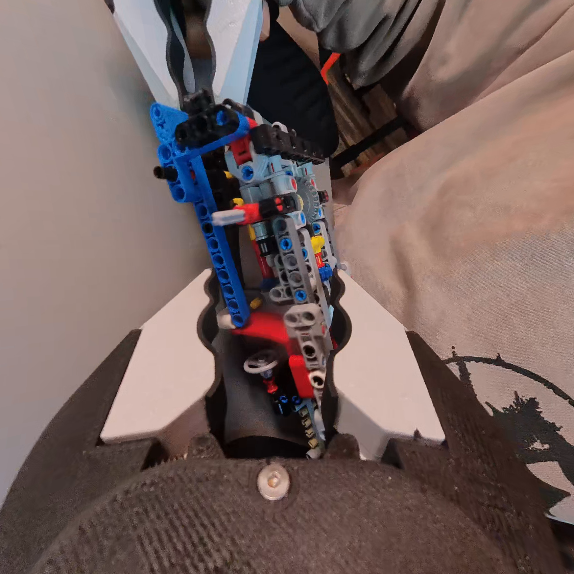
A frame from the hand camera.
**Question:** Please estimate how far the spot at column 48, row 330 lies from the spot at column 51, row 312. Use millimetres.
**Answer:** 8 millimetres

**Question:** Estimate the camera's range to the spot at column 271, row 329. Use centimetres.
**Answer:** 13 centimetres

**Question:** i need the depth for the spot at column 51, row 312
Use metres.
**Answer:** 0.11 metres

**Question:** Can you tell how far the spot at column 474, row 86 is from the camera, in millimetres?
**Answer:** 303 millimetres

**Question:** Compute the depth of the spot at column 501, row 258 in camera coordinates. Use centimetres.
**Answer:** 22 centimetres

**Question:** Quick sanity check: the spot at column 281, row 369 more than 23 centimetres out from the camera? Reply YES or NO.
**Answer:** NO

